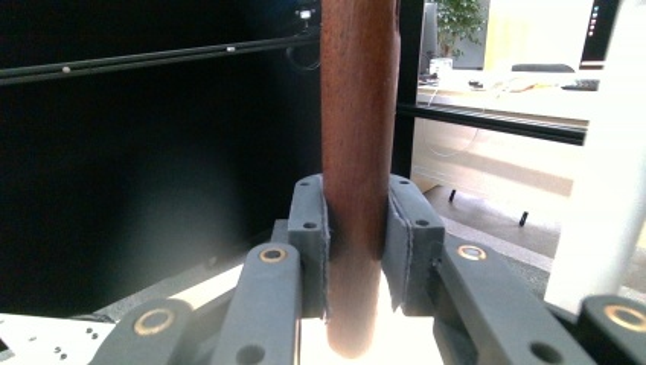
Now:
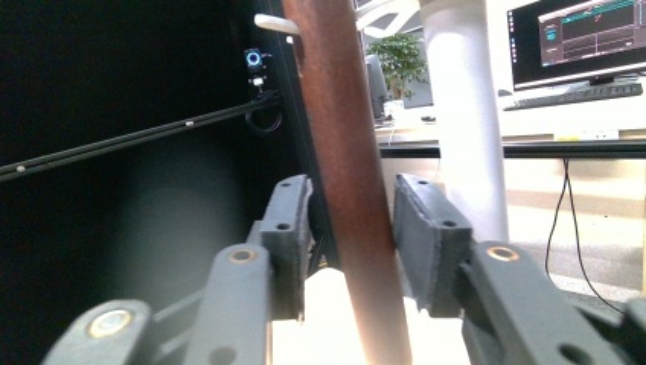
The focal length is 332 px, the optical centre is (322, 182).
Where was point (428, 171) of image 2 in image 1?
[463, 139]
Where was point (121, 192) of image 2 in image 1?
[158, 108]
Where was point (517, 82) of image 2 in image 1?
[585, 59]
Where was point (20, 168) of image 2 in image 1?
[66, 68]
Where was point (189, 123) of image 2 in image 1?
[230, 49]
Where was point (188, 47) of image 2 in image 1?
out of view
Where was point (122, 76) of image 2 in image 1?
out of view
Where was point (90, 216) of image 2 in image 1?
[127, 127]
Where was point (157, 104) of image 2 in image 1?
[202, 22]
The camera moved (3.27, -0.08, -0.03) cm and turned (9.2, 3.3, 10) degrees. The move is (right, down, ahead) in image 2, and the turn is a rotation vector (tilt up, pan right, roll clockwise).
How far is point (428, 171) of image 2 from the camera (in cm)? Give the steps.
Same point in image 1: (463, 139)
Lens distortion: small
With the camera's turn undone = (463, 139) rotated by (-9.2, -3.3, -10) degrees = (435, 171)
Disparity in x = 435 - 428 = 7 px, too small to triangulate
Depth: about 158.4 cm
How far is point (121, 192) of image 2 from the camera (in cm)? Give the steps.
Same point in image 1: (158, 108)
Lens distortion: small
With the camera's turn undone = (158, 108) rotated by (-9.2, -3.3, -10) degrees = (130, 192)
Disparity in x = 130 - 121 = 9 px, too small to triangulate
Depth: about 111.8 cm
